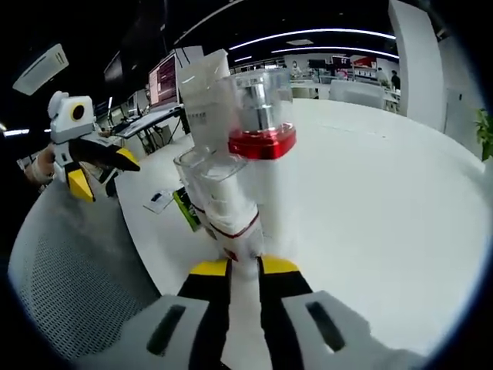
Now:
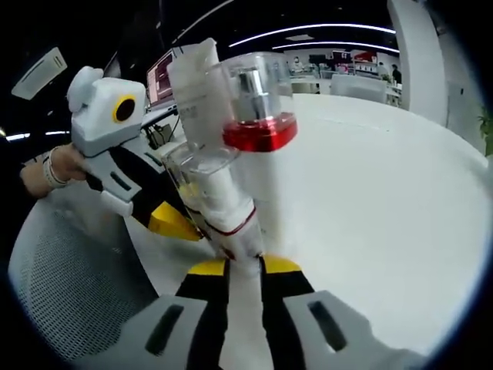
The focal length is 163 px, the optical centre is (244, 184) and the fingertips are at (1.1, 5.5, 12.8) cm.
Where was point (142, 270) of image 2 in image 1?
[144, 269]
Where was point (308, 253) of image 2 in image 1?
[307, 252]
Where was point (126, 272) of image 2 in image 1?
[127, 270]
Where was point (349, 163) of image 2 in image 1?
[347, 168]
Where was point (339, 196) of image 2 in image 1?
[336, 199]
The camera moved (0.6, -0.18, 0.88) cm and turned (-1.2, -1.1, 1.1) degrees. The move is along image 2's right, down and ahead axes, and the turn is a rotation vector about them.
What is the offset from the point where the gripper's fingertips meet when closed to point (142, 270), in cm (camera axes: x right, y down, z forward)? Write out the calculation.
Match in image 1: (144, 269)
Lens distortion: too large to triangulate
Depth ≈ 16.3 cm
Right of the camera ≈ -13.6 cm
Down from the camera ≈ 11.6 cm
From the fingertips = (right, down, depth) - fingertips = (-13.6, 11.6, 16.3) - (1.1, 5.5, 12.8) = (-14.7, 6.1, 3.5) cm
If I closed now, would that point be between the fingertips? no
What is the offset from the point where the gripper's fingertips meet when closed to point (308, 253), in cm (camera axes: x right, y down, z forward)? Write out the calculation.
Match in image 1: (307, 252)
Lens distortion: too large to triangulate
Depth ≈ 14.4 cm
Right of the camera ≈ 6.4 cm
Down from the camera ≈ 6.9 cm
From the fingertips = (right, down, depth) - fingertips = (6.4, 6.9, 14.4) - (1.1, 5.5, 12.8) = (5.3, 1.4, 1.6) cm
If I closed now, would that point be between the fingertips? no
